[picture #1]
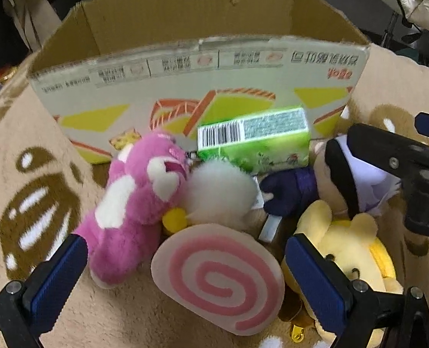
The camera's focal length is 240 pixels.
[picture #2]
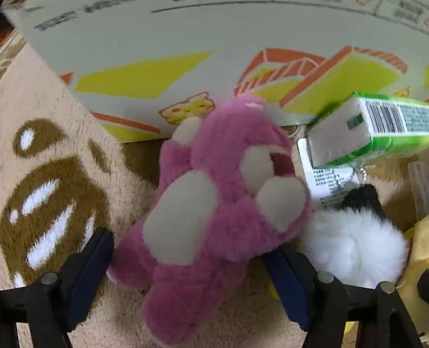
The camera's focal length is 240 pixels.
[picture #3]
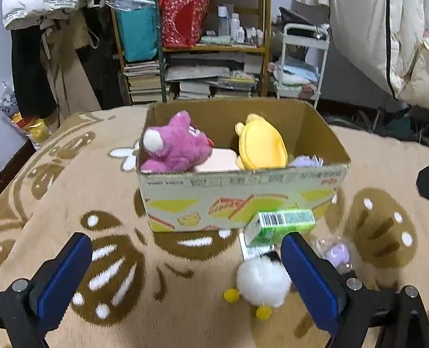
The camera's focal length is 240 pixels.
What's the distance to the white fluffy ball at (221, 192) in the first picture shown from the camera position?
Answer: 147 mm
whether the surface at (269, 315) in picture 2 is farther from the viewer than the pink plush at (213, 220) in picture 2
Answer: yes
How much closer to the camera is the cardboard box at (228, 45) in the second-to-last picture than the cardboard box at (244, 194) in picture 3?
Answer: 180 mm
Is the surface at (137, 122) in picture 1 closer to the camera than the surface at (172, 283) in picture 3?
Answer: yes
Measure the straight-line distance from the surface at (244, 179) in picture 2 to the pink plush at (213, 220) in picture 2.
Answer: 19 mm
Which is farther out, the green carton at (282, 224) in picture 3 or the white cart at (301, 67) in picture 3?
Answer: the white cart
